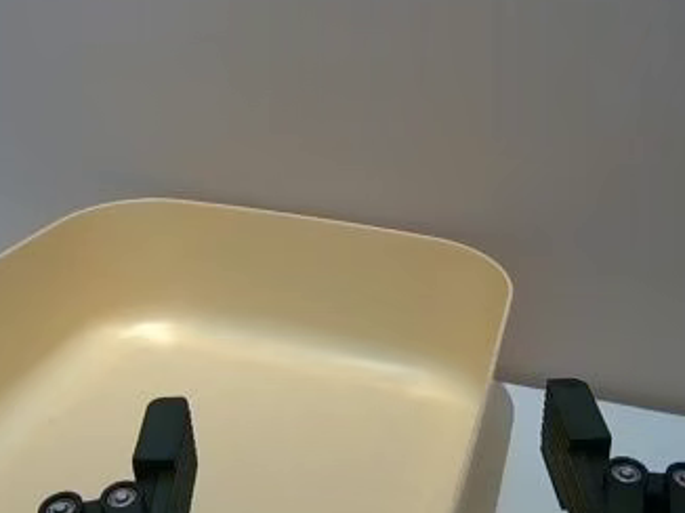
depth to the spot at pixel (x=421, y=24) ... 388 mm
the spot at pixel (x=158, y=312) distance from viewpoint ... 488 mm
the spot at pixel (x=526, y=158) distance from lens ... 400 mm
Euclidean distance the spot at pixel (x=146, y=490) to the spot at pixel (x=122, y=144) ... 354 mm
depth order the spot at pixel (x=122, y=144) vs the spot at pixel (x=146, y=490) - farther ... the spot at pixel (x=122, y=144)
